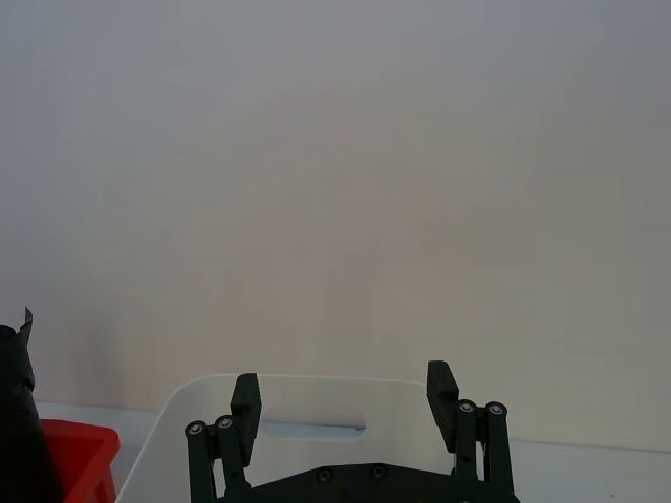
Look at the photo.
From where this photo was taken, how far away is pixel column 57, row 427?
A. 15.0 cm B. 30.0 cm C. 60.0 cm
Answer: B. 30.0 cm
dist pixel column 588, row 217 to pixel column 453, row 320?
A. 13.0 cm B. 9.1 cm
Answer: A. 13.0 cm
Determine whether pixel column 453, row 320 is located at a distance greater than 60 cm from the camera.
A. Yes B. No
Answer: B. No
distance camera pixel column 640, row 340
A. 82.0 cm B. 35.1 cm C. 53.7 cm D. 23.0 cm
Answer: B. 35.1 cm
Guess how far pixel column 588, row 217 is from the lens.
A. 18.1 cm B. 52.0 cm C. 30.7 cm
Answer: C. 30.7 cm
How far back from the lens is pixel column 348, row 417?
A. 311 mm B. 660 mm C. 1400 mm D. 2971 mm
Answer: A. 311 mm
